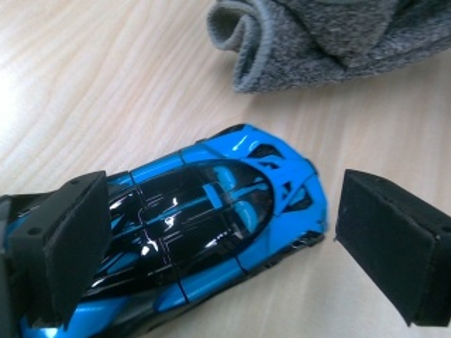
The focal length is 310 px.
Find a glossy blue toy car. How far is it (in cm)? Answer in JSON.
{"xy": [217, 207], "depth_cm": 12.8}
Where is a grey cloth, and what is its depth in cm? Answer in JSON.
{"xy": [307, 42], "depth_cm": 16.0}
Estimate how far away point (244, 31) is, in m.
0.161
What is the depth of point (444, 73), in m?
0.226
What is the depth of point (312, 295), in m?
0.141
